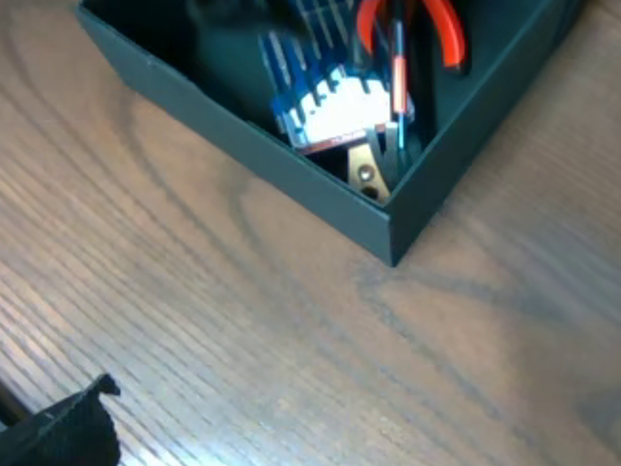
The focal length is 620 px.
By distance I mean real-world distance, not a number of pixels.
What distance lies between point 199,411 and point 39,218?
14.8 centimetres

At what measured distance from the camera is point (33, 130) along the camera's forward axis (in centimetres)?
40.1

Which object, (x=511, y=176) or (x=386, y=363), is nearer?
(x=386, y=363)

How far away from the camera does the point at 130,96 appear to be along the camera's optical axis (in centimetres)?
40.0

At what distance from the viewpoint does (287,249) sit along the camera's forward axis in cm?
35.4

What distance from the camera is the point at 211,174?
0.38 metres

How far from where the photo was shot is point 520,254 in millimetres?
333

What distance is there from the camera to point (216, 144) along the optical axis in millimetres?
376

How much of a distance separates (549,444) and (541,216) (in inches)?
4.83

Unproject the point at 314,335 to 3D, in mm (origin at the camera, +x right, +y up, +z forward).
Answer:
(3, -54, 335)

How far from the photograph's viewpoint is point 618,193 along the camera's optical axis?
0.34 m

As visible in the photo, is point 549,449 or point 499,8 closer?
point 549,449

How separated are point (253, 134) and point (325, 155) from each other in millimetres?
61

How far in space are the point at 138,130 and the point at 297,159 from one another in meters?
0.14

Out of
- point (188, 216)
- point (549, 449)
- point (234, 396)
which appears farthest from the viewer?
point (188, 216)

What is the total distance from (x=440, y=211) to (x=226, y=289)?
0.415ft

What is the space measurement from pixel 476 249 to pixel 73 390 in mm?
225

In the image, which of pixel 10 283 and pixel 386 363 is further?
pixel 10 283

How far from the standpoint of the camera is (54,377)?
347 mm

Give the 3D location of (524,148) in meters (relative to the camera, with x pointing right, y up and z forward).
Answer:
(0.127, 0.051, 0.354)

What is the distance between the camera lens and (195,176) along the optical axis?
0.38 metres

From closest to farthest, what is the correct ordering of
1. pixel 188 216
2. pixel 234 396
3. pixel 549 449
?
pixel 549 449
pixel 234 396
pixel 188 216

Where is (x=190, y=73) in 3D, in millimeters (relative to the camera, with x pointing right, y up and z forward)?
(-73, 99, 397)
